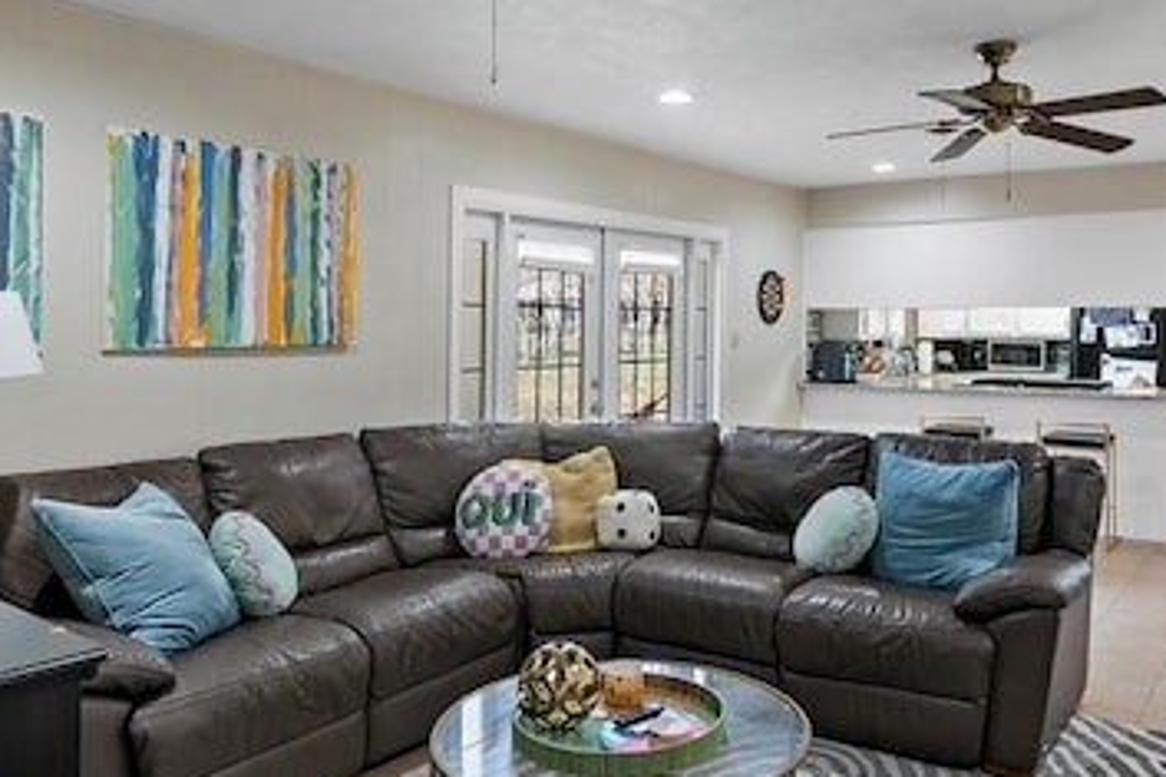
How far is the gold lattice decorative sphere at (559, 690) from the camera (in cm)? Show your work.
Edges: (558, 638), (558, 731)
Physical size ~ 22.2 cm
Apparent size = 731 - 638 = 93 px
Focal length ~ 1040 px
Depth = focal length * physical size / apparent size = 1040 * 22.2 / 93 = 248.3 cm
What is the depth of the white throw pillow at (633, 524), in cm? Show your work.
Edges: (594, 520), (662, 520)
Physical size ~ 28.0 cm
Apparent size = 662 - 594 = 68 px
Depth = focal length * physical size / apparent size = 1040 * 28.0 / 68 = 428.2 cm
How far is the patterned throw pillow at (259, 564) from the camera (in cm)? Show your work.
Edges: (229, 509), (282, 613)
Physical size ~ 36.4 cm
Apparent size = sqrt((282 - 229)**2 + (613 - 509)**2) = 117 px
Depth = focal length * physical size / apparent size = 1040 * 36.4 / 117 = 323.6 cm
